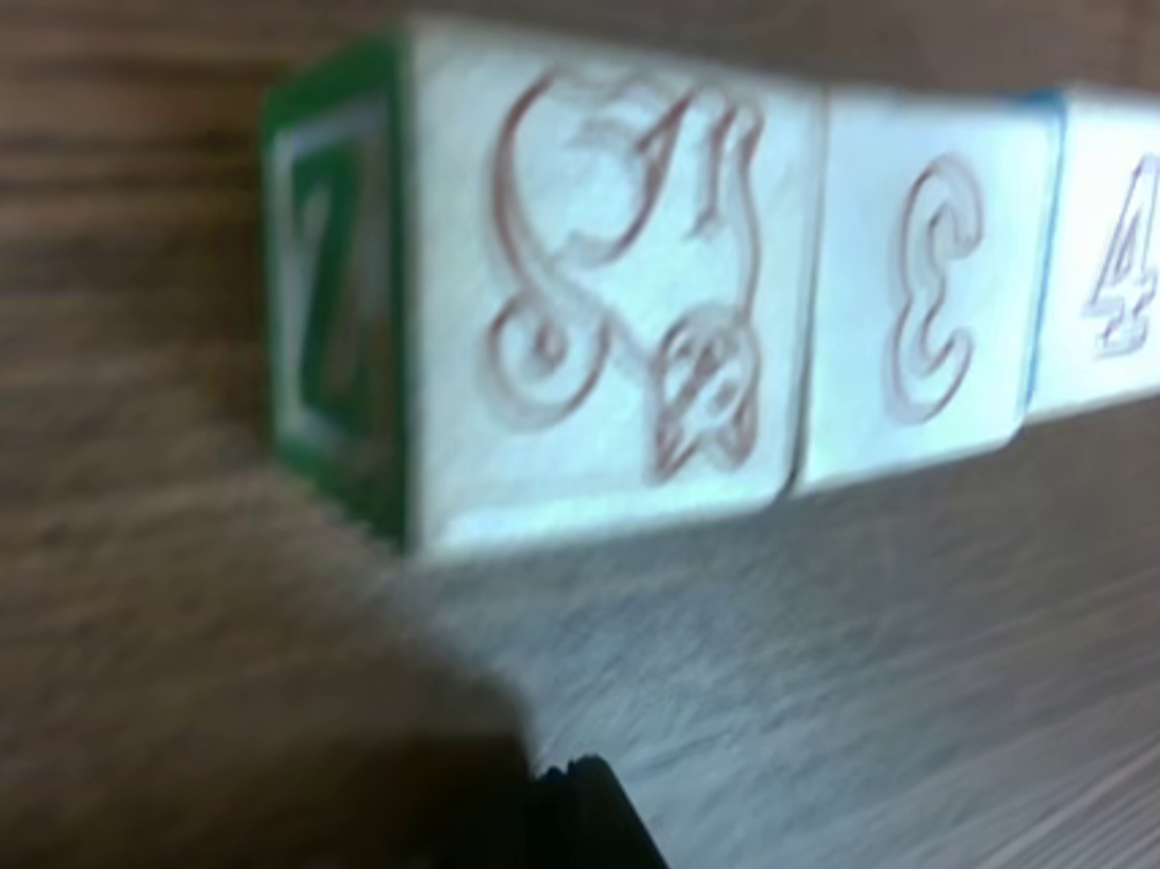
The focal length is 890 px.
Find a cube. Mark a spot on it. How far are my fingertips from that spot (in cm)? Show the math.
Where the fingertips would meet: at (550, 804), depth: about 9.5 cm
Cube: at (1142, 145), depth: about 8.1 cm
Ahead = object depth - fingertip depth = 8.1 - 9.5 = -1.4 cm
Right of the fingertips: about 5.5 cm
Down from the fingertips: about -6.6 cm
Total distance = sqrt(ahead^2 + right^2 + down^2) = sqrt((-1.4)^2 + 5.5^2 + (-6.6)^2) = 8.7 cm
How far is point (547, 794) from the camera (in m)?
0.085
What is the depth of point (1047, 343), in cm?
7.9
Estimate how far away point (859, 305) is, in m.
0.065
